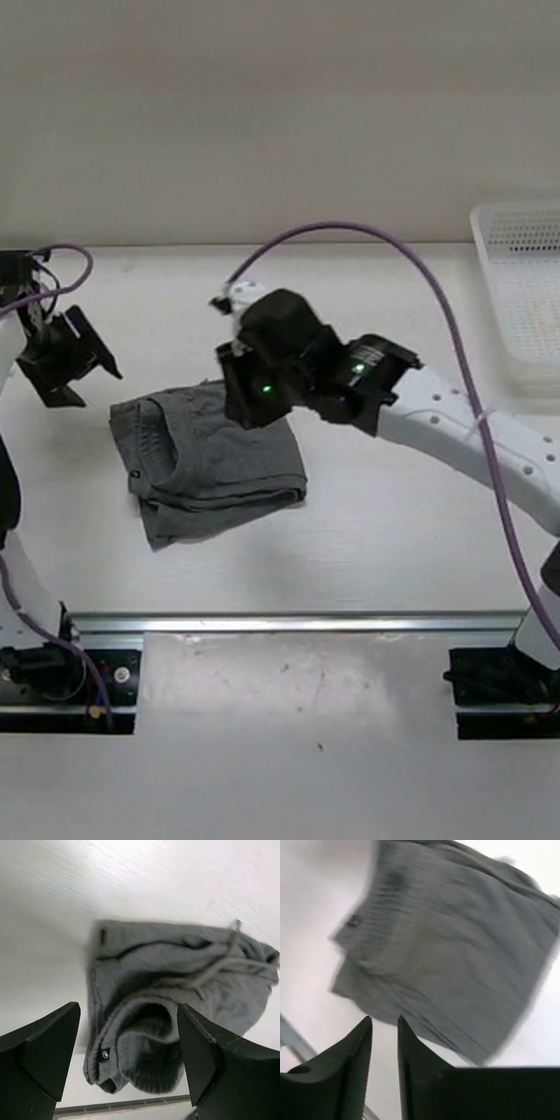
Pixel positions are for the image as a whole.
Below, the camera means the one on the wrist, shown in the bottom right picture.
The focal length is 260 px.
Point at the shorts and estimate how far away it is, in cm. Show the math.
Position in the image: (461, 943)
Edges: (362, 903), (536, 987)
Span in the image = sqrt((536 - 362)^2 + (987 - 903)^2) = 193 px
True span: about 24.9 cm
Distance = focal length * true span / span in the image = 260 * 24.9 / 193 = 33.5 cm
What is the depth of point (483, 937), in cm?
32.4
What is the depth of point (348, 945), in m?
0.362
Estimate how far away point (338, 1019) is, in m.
0.374
